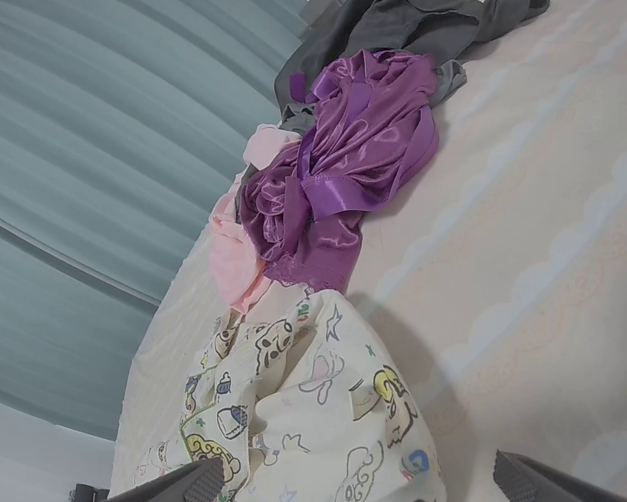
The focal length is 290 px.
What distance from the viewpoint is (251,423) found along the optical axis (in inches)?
7.62

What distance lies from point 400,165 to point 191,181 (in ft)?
4.59

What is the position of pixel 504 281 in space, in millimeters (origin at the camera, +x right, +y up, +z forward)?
(97, -12, 128)

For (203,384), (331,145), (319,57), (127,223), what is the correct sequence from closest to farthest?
(331,145) < (203,384) < (319,57) < (127,223)

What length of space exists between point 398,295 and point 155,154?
1.50 meters

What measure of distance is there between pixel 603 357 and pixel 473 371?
60mm

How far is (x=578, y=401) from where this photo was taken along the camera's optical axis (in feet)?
0.23

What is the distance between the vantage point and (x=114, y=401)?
1.76m

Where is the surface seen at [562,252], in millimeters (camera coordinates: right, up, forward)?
(119, 6, 111)

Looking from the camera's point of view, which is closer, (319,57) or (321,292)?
(321,292)

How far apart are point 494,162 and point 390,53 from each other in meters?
0.25

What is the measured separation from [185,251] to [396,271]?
5.071 ft

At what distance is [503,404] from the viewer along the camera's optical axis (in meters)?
0.10

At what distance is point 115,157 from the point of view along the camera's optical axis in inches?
50.41

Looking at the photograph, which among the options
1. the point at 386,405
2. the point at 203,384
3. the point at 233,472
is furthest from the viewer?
the point at 203,384

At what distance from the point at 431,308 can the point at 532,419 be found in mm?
82

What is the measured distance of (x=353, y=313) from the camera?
17.3 centimetres

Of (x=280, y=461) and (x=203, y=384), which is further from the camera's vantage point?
(x=203, y=384)

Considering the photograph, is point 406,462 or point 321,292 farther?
point 321,292

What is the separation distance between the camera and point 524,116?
0.18m

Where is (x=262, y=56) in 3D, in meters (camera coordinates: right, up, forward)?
(-0.268, 0.970, 1.350)

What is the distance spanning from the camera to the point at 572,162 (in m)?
0.13

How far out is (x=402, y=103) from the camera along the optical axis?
0.24m
